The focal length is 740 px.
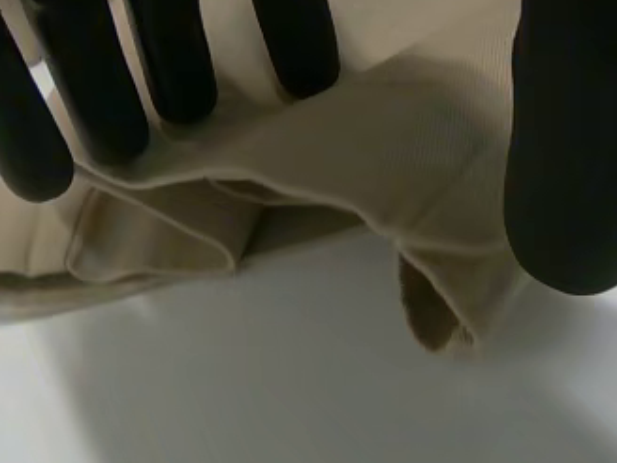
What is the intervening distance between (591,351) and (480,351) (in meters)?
0.019

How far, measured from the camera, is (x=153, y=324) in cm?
17.1

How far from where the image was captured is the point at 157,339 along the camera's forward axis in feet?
0.546

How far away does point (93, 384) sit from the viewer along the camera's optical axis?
0.164 metres

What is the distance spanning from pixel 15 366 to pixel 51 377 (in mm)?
15

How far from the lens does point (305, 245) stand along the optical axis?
0.170 m

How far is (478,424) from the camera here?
0.416ft

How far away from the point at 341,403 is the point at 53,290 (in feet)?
0.304

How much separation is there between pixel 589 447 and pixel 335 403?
1.73 inches

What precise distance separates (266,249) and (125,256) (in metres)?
0.037

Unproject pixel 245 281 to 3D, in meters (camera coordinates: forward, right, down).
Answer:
(0.169, -0.015, 0.011)

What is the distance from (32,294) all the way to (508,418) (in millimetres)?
128

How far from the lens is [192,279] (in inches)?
6.92

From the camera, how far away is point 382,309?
150mm

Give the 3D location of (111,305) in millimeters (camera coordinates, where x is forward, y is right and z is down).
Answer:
(182, -49, 19)

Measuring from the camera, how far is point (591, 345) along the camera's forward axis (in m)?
0.132

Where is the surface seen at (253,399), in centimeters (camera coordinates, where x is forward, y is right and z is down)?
(14.5, -1.1, 3.3)

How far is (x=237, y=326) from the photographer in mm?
160
